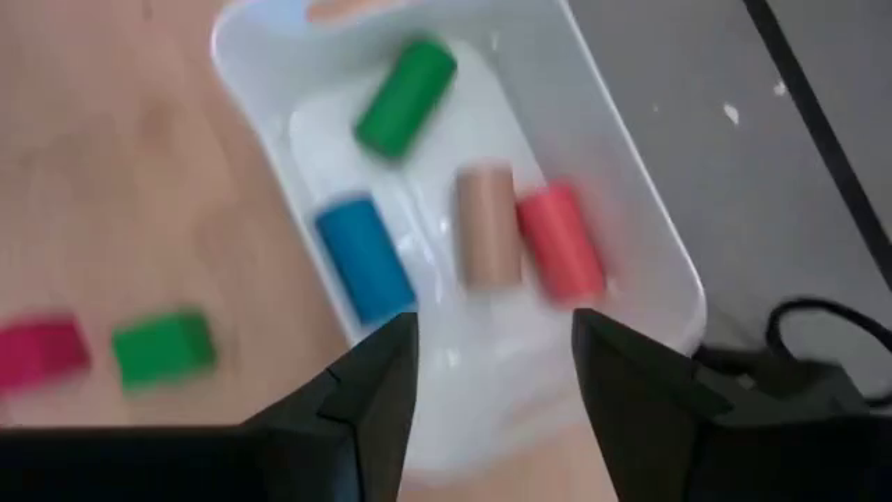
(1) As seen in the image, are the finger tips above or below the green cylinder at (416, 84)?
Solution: Below.
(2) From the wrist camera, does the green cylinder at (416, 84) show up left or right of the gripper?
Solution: Left.
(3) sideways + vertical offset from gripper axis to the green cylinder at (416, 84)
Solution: 1.0 in left, then 2.2 in up.
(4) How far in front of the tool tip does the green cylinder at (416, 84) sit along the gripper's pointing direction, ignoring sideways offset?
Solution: 5.6 in.
